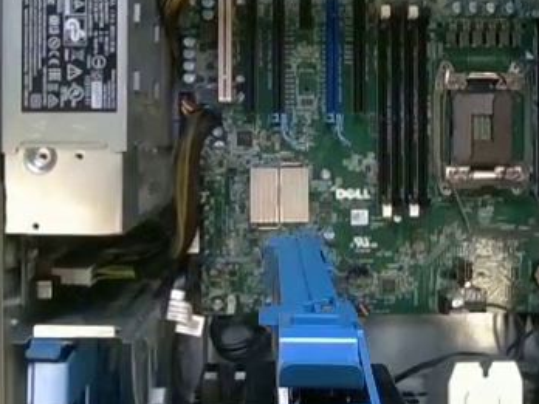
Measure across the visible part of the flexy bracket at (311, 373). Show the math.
Physical span: about 1.7 cm
Opposite edges: (276, 377), (370, 368)
Span in the image = sqrt((370 - 276)^2 + (377 - 368)^2) = 94 px
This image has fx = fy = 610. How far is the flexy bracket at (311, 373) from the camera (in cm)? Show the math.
Distance = focal length * physical span / span in the image = 610 * 1.7 / 94 = 11.0 cm
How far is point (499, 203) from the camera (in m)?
0.473
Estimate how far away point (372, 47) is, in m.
0.470
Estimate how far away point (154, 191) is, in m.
0.387
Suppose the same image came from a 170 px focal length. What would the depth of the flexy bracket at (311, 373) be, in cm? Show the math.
Distance = focal length * physical span / span in the image = 170 * 1.7 / 94 = 3.1 cm
